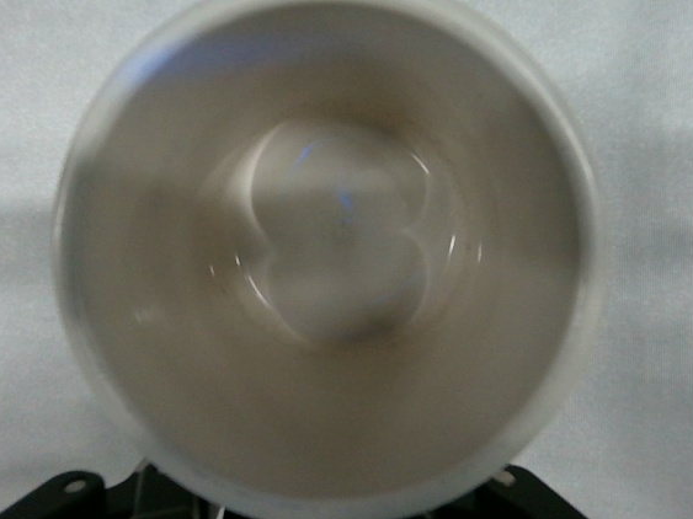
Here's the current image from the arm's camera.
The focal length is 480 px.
> What is the distance between the spot at pixel 52,283 and the spot at pixel 382,282, measured point to point (millimeters)? Roughly is fine.
Around 119mm
> Hey, which is nearer the camera, the spot at pixel 604,196 or the spot at pixel 0,518?
The spot at pixel 0,518
> Given the spot at pixel 154,39 and the spot at pixel 236,481, return the one farther from the camera.
The spot at pixel 154,39
